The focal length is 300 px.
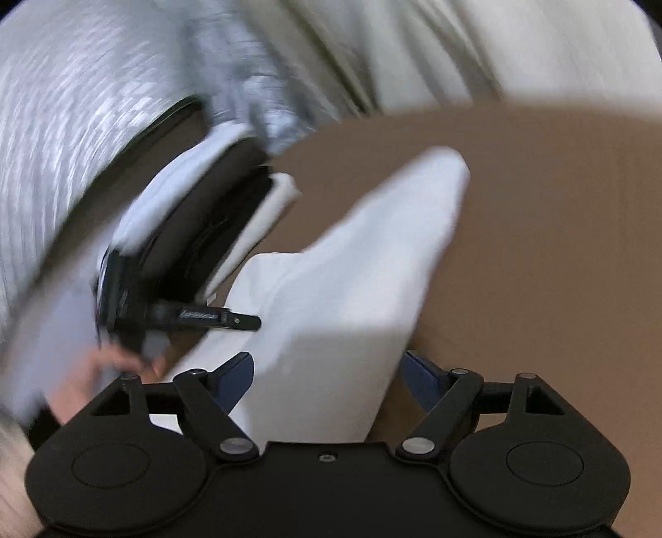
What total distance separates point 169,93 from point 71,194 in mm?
448

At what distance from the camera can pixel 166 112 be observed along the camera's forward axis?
77.8 cm

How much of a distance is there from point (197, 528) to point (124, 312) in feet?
0.917

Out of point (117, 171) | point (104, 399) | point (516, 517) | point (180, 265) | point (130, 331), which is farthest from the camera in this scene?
point (117, 171)

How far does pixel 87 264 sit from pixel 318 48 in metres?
1.179

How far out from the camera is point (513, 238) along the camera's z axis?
0.750 feet

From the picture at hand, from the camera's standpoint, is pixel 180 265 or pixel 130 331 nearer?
pixel 130 331

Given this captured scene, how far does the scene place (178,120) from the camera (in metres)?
0.900

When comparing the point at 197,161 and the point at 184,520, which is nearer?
the point at 184,520

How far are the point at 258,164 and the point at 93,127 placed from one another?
712 mm

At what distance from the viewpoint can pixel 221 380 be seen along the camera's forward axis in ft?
0.342

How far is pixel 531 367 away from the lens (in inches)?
6.33

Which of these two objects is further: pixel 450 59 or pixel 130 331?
pixel 450 59

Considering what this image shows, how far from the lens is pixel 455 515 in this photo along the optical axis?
0.038 meters

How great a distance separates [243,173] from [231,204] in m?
0.051

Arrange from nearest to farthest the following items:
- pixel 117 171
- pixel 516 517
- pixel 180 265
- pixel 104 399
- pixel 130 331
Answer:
pixel 516 517 < pixel 104 399 < pixel 130 331 < pixel 180 265 < pixel 117 171

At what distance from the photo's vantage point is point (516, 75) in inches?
17.23

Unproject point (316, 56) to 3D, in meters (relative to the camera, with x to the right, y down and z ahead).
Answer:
(-0.025, -0.926, 0.954)

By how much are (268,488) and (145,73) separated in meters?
1.150

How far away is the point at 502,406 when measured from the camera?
8.4 centimetres

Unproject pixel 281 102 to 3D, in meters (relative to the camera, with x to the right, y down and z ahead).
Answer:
(-0.157, -0.721, 1.004)

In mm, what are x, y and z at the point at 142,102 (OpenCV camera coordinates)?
(-571, -602, 717)

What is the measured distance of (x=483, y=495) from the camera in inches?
1.59
